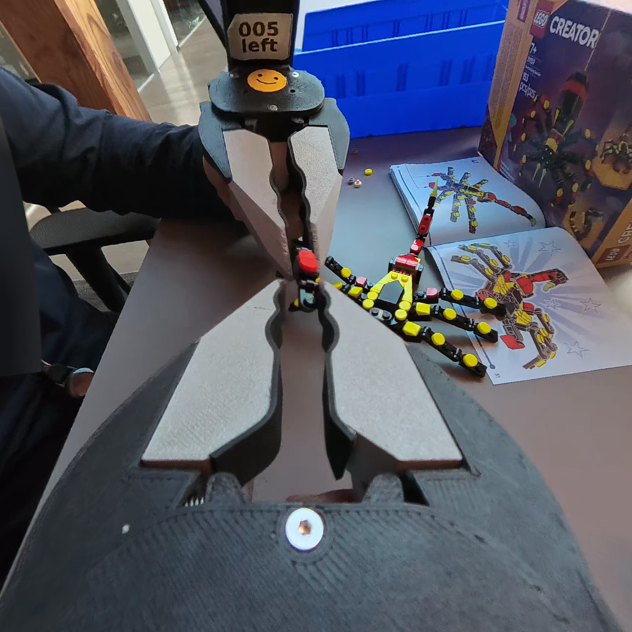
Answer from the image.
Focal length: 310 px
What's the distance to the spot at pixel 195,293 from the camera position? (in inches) 11.2 in
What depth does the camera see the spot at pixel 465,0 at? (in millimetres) 447 mm
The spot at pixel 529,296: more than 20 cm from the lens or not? Yes
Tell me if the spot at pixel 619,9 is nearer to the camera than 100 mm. No
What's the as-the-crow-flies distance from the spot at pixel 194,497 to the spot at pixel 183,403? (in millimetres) 22 mm
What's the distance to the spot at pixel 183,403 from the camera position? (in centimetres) 7.4 cm
